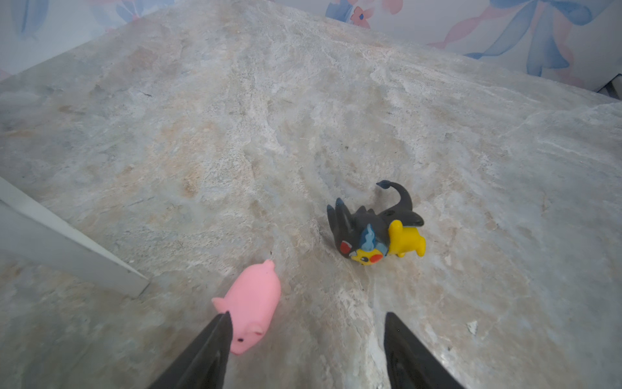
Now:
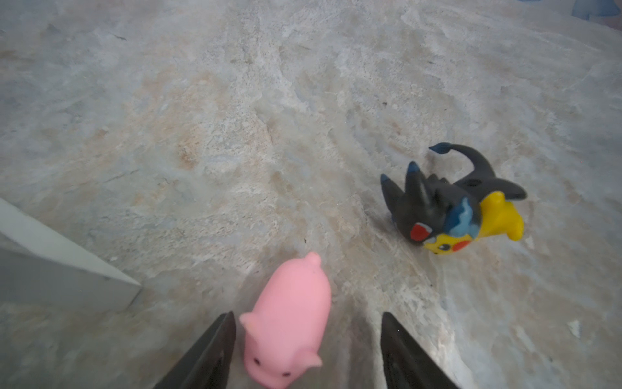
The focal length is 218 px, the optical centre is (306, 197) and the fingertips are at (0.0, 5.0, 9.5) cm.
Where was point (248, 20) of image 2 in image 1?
[246, 79]
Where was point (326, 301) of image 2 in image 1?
[275, 293]
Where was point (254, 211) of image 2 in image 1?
[235, 229]
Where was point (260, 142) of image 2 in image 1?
[245, 177]
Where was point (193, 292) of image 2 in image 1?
[185, 287]
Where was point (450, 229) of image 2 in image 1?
[361, 245]
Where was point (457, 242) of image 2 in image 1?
[371, 255]
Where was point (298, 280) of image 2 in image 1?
[255, 277]
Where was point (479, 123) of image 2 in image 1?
[422, 164]
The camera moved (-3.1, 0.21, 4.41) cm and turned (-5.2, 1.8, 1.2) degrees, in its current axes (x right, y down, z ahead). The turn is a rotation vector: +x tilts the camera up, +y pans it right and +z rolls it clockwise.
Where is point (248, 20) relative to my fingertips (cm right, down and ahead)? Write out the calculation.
Same point in image 1: (246, 79)
Lens distortion: small
With the camera's turn undone = (246, 79) rotated by (5.2, -1.8, -1.2) degrees = (232, 52)
Disparity in y = 52 - 20 = 32 px
Pixels from centre = 52 - 197 = -145 px
Depth = (focal length * move down - pixels from centre * move ahead) / disparity = (218 * 0.21 - (-145) * 4.41) / 32 = (45.78 - (-639.45)) / 32 = 685.23 / 32 = 21.4 cm
Right of the camera ~ -5.7 cm
Down from the camera ~ -16.3 cm
From the fingertips = (right, down, depth) - fingertips = (-5.7, -16.3, 21.4) - (0.0, 5.0, 9.5) = (-5.7, -21.3, 11.9) cm
Between the fingers? no
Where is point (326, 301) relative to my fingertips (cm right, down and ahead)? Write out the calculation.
Same point in image 1: (275, 293)
Lens distortion: small
With the camera's turn undone = (275, 293) rotated by (5.2, -1.8, -1.2) degrees = (271, 271)
Disparity in x = 271 - 326 = -55 px
Pixels from centre = 271 - 306 = -35 px
Depth = (focal length * move right - pixels from centre * move ahead) / disparity = (218 * (-3.1) - (-35) * 4.41) / (-55) = (-675.8 - (-154.35)) / (-55) = -521.45 / (-55) = 9.5 cm
Right of the camera ~ 0.9 cm
Down from the camera ~ 4.2 cm
From the fingertips = (right, down, depth) - fingertips = (0.9, 4.2, 9.5) - (0.0, 5.0, 9.5) = (0.9, -0.8, 0.0) cm
Between the fingers? yes
